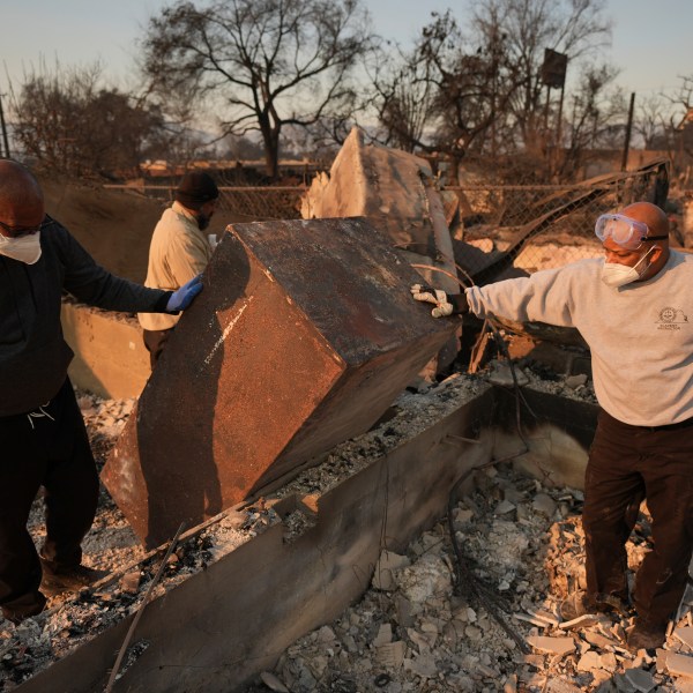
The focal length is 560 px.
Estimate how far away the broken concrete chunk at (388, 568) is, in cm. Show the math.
Endpoints: (394, 552), (382, 591)
Real span ≈ 22.6 cm
Apparent span = sqrt((394 - 382)^2 + (591 - 552)^2) = 41 px
Distance = focal length * real span / apparent span = 560 * 22.6 / 41 = 308.7 cm
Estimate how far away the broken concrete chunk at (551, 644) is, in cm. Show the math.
Endpoints: (527, 643), (575, 644)
Real span ≈ 23.4 cm
Apparent span = sqrt((575 - 527)^2 + (644 - 643)^2) = 48 px
Distance = focal length * real span / apparent span = 560 * 23.4 / 48 = 273.0 cm
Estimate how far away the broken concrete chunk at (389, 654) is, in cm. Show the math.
Endpoints: (375, 653), (405, 653)
Real span ≈ 14.1 cm
Apparent span = 405 - 375 = 30 px
Distance = focal length * real span / apparent span = 560 * 14.1 / 30 = 263.2 cm
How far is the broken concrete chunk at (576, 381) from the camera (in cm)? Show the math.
Endpoints: (564, 382), (588, 378)
Real span ≈ 16.6 cm
Apparent span = sqrt((588 - 564)^2 + (382 - 378)^2) = 24 px
Distance = focal length * real span / apparent span = 560 * 16.6 / 24 = 387.3 cm
